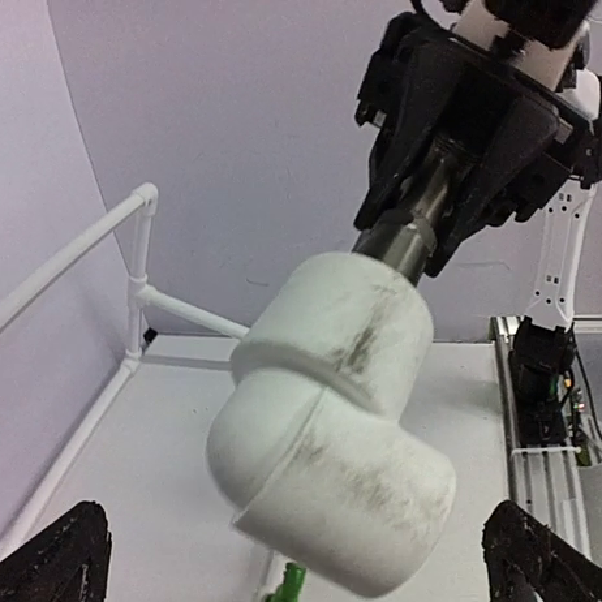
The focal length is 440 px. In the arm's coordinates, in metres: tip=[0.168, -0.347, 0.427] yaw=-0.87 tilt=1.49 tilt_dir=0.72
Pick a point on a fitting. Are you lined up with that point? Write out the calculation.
Fitting: at (331, 417)
Spot straight below the gripper: (301, 529)
Gap right in the picture ≈ 0.011 m
Gap up in the picture ≈ -0.003 m
Picture right, in the arm's axes = (cos(yaw), sin(yaw)) = (cos(-0.87), sin(-0.87)) = (0.645, -0.764)
Picture up, in the arm's axes = (-sin(yaw), cos(yaw)) = (0.764, 0.645)
Move = gap right × picture right + gap up × picture up = 0.011 × (0.645, -0.764) + (-0.003) × (0.764, 0.645) = (0.005, -0.010) m
Goal = tip + move = (0.168, -0.347) + (0.005, -0.010) = (0.173, -0.357) m
Length of the move = √(0.005² + (-0.010)²) = 0.011 m
Lined up (within 0.02 m)? 0.011 < 0.02, so yes
